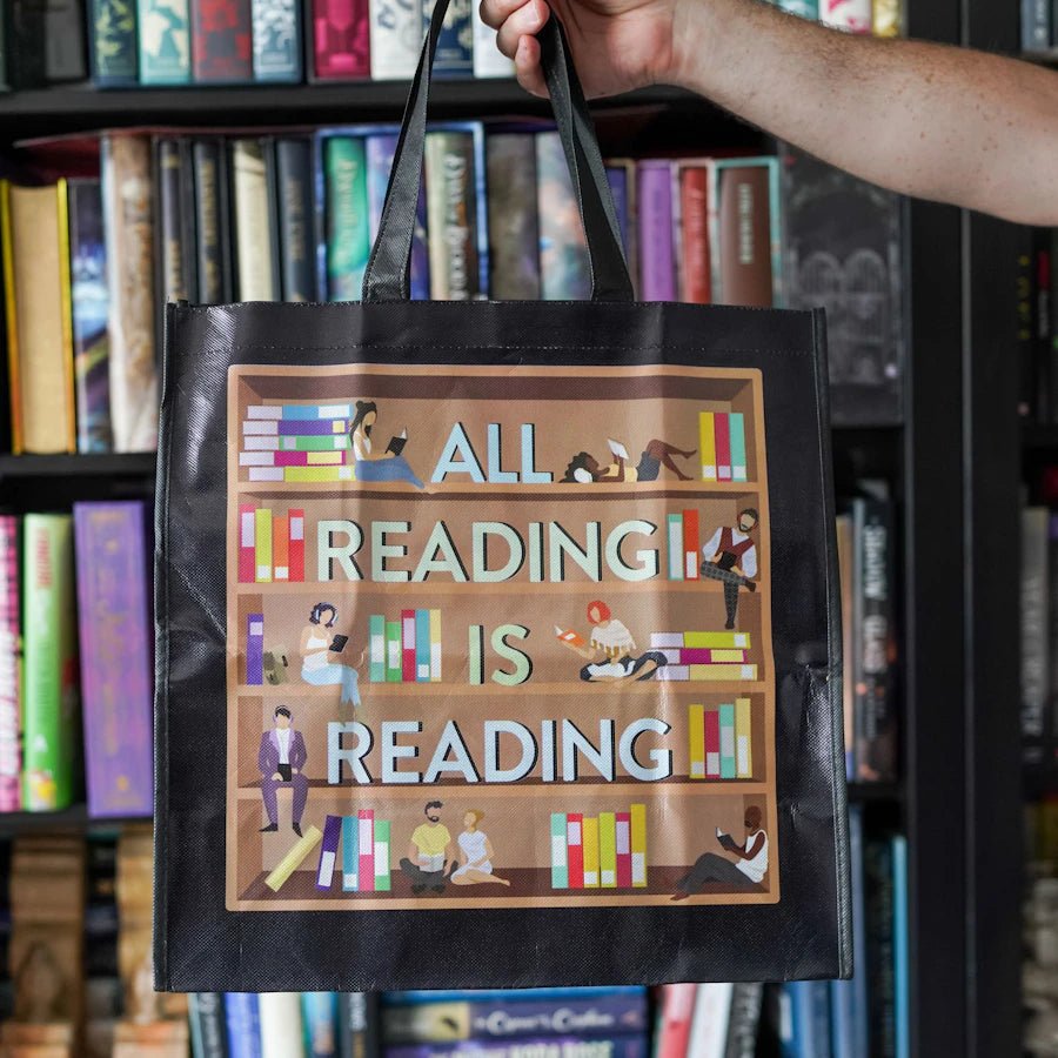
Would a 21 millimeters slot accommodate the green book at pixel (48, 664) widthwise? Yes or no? No
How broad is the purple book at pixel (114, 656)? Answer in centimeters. Maybe 5.1 centimeters.
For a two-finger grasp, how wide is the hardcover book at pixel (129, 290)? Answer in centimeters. My estimate is 3.4 centimeters.
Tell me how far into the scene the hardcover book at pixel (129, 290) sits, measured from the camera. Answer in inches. About 45.1 inches from the camera.
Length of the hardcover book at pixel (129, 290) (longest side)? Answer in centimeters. close to 23.6 centimeters
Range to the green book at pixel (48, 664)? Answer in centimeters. 114.7 centimeters, roughly.
